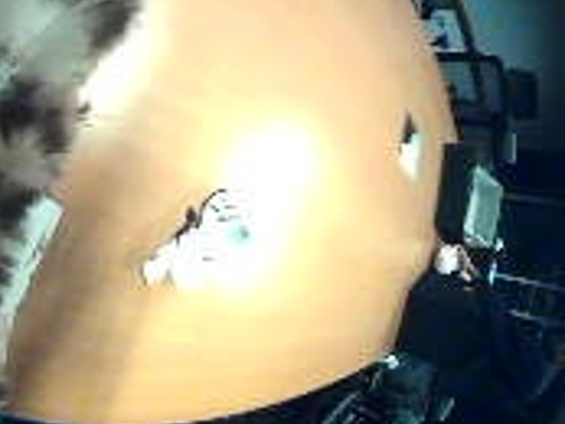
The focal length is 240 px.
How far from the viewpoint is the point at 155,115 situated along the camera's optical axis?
0.653 feet

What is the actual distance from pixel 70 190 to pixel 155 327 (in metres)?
0.172

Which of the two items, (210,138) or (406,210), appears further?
(406,210)

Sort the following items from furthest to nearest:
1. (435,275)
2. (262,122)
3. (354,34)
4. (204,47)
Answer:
1. (435,275)
2. (354,34)
3. (262,122)
4. (204,47)

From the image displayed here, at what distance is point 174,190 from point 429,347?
1014mm

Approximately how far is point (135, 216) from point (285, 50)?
0.295 m

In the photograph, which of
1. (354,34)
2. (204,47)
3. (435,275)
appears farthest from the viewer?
(435,275)

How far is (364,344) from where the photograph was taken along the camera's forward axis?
0.655m

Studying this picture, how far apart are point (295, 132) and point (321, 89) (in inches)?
3.95

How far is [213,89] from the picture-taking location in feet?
0.781

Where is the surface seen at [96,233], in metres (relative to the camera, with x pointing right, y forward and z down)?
(-0.165, 0.176, 0.021)

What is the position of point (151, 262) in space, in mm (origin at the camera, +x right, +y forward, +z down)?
(-119, 200, 49)

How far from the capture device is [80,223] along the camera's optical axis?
164mm

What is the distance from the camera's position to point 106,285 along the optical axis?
0.187 m

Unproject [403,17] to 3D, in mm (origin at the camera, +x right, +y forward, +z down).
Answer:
(462, 662, -658)

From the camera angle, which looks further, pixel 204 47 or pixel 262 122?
pixel 262 122

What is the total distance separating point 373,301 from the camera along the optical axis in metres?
0.635

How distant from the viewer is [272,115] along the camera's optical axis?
0.990ft

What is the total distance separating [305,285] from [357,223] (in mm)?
176

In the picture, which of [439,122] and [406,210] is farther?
[439,122]

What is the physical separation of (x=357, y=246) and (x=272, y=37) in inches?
16.26

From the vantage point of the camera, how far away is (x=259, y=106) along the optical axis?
0.285 m

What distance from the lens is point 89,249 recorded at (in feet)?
0.567
